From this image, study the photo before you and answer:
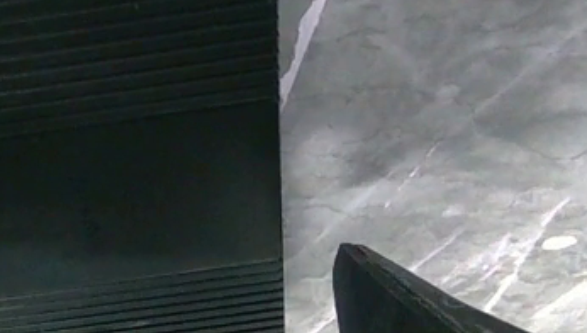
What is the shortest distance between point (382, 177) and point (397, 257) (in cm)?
3.0

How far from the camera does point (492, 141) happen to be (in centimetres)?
16.9

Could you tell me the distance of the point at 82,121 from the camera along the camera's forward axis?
0.108 m

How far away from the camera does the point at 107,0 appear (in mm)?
95

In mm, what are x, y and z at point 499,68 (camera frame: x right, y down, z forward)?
(39, -19, 154)

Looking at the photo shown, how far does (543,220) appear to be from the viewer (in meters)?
0.191

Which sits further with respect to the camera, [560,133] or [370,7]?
[560,133]

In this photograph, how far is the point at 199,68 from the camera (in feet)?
0.349

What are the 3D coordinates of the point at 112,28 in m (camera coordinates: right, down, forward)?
(-0.025, -0.019, 0.098)

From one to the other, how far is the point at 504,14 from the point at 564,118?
3.4 centimetres

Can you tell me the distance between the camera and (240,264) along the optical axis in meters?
0.138

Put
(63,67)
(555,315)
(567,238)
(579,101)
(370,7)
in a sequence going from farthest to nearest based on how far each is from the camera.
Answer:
(555,315) → (567,238) → (579,101) → (370,7) → (63,67)

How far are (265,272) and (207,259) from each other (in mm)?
13

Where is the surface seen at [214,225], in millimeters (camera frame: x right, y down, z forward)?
(-14, 10, 129)

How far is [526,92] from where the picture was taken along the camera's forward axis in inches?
6.32

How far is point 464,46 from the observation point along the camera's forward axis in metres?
0.148

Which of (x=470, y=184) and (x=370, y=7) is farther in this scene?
(x=470, y=184)

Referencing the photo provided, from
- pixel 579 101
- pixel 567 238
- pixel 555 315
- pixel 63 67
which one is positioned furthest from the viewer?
pixel 555 315

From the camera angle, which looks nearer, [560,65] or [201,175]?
[201,175]

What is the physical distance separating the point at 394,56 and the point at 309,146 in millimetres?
26

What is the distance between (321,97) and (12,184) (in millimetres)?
64

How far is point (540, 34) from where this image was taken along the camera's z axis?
15.0 centimetres
